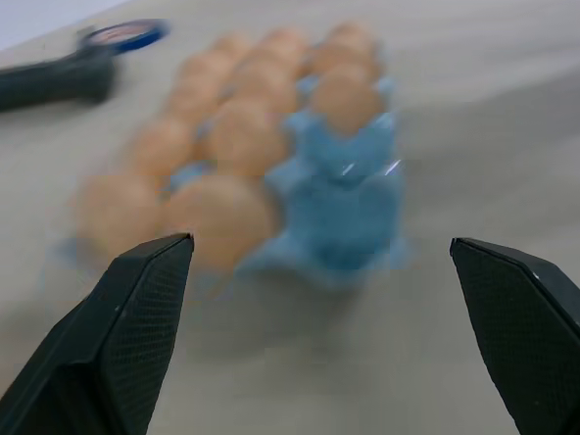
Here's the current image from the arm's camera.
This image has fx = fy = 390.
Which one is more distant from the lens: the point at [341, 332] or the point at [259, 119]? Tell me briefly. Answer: The point at [259, 119] is the more distant one.
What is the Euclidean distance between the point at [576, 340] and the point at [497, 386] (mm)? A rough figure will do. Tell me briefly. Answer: It comes to 24 mm.
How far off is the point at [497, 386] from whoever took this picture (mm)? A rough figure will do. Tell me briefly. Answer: Looks like 78 mm.
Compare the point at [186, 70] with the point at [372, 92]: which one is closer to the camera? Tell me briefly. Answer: The point at [372, 92] is nearer the lens.
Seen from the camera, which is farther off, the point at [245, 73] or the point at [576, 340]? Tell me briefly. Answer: The point at [245, 73] is the farther one.
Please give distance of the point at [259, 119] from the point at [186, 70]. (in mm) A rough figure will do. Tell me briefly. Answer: I'd say 98 mm.
